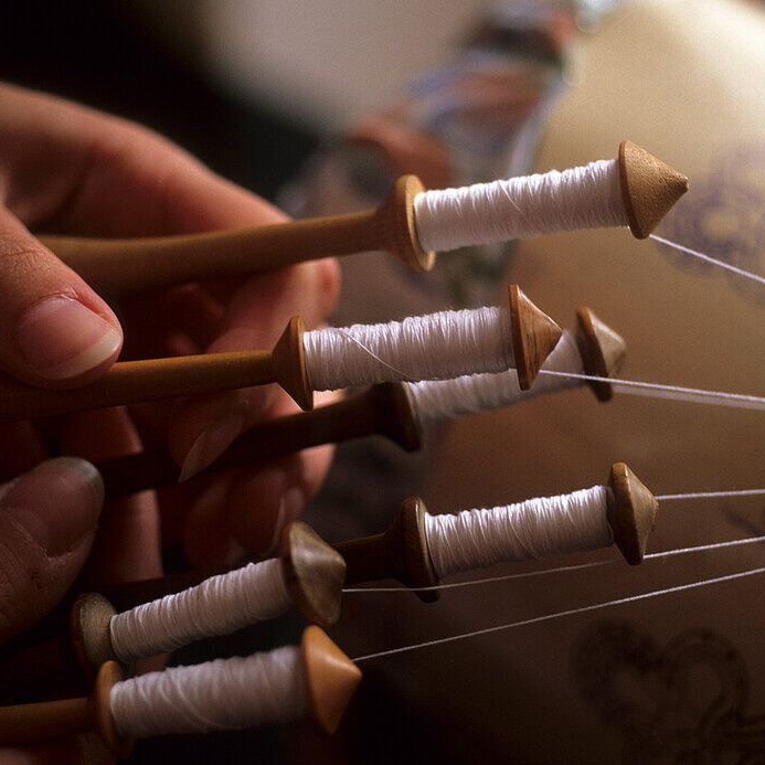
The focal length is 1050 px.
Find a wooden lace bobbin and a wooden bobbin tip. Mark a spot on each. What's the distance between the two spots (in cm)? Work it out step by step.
Wooden lace bobbin: pixel (272, 244), depth ≈ 17.5 cm
Wooden bobbin tip: pixel (327, 679), depth ≈ 13.7 cm
Offset in the image plane ≈ 6.3 cm
Depth offset = 17.5 − 13.7 = 3.8 cm
Distance = √(offset in the image plane² + depth offset²) = √(6.3² + 3.8²) = 7.4 cm
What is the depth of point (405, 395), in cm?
16.9
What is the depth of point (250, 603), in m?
0.14
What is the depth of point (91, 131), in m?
0.23
